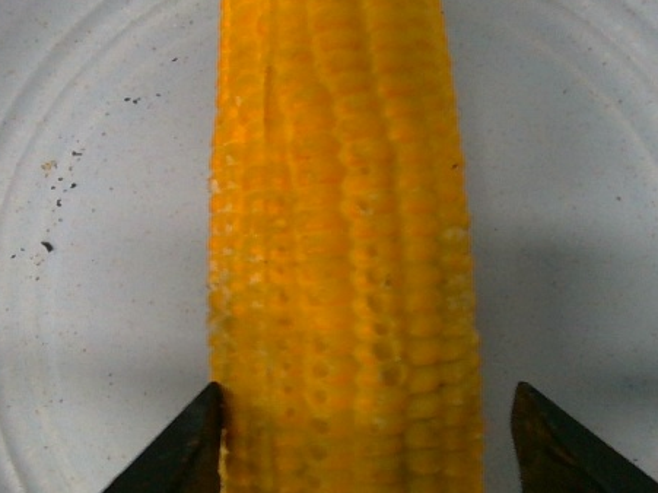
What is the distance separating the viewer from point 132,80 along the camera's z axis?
0.136 m

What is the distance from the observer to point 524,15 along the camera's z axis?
13.0cm

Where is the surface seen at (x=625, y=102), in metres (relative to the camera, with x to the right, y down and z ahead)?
(0.065, -0.031, 0.130)

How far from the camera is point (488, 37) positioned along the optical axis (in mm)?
131

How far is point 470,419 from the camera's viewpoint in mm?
94

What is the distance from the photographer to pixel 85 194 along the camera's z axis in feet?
0.452

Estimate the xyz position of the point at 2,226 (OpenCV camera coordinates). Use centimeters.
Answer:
(-7.8, -0.5, 13.6)

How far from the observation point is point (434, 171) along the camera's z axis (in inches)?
3.64

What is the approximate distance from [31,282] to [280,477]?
0.280 feet

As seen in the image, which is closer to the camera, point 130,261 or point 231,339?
point 231,339

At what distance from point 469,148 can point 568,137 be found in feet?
0.072

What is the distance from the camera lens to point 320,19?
0.301 feet

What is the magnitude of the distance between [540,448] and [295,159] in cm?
5.8

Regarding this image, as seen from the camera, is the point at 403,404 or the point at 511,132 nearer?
the point at 403,404

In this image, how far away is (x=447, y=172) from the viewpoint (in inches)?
3.73

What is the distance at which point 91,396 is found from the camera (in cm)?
13.7

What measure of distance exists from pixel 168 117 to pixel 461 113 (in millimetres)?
68

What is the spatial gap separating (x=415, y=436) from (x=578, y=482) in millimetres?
23

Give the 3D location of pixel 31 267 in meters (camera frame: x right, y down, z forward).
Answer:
(-0.072, 0.005, 0.137)

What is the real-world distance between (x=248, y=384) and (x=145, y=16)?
0.296ft
